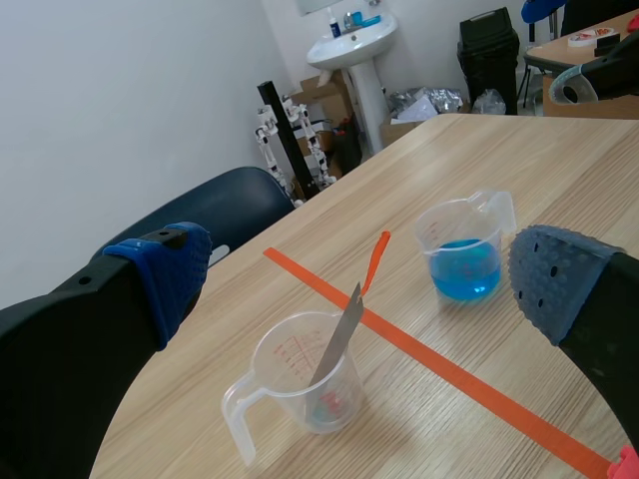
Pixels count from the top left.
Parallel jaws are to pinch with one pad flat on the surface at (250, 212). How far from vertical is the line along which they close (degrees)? 66
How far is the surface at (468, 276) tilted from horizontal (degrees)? 85
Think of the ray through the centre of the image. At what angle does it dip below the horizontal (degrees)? 31
